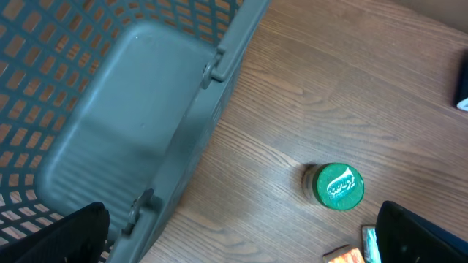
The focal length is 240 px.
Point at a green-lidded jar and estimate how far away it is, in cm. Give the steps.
Position in the image: (332, 180)
Opposite edges: (333, 163), (333, 209)
Apparent span = 209 - 163 = 46 px
Actual span ~ 6.2 cm
Depth = focal length * actual span / apparent span = 240 * 6.2 / 46 = 32.3 cm
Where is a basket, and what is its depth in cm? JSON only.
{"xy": [121, 66], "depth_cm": 44.2}
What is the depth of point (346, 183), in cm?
32.4
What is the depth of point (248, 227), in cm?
39.9
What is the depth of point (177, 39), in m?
0.450
